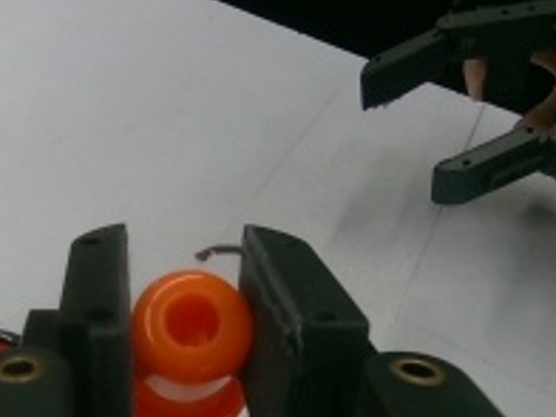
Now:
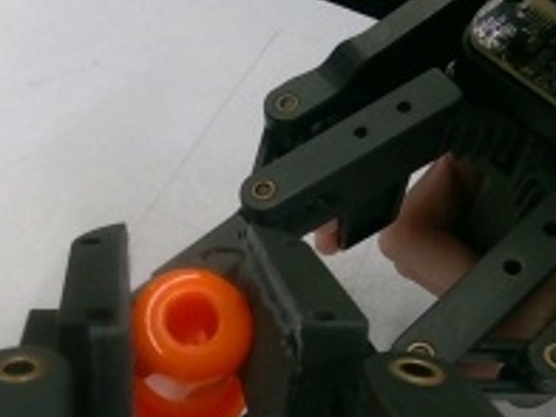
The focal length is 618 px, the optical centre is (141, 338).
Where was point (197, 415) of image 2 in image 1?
moved
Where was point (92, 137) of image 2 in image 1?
[178, 173]
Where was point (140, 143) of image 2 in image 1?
[218, 179]
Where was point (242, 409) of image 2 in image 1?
moved
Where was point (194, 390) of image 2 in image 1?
moved
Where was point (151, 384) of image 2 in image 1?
moved
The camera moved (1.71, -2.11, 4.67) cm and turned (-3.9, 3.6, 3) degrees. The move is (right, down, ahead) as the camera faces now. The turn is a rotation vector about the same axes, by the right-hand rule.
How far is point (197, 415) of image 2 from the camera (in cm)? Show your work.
Same point in image 1: it moved, so can't triangulate
Depth by eye ≈ 10.4 cm
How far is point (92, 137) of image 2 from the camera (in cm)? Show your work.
Same point in image 1: (178, 173)
Lens distortion: small
Corrected for the turn = (178, 173) rotated by (3.9, -3.6, -3) degrees = (130, 127)
Disparity in x = 130 - 92 = 38 px
Pixels from centre = 130 - 141 = -11 px
Depth = (focal length × move right - pixels from centre × move ahead) / disparity = (618 × 1.71 - (-11) × 4.67) / 38 = (1056.78 - (-51.37)) / 38 = 1108.15 / 38 = 29.2 cm
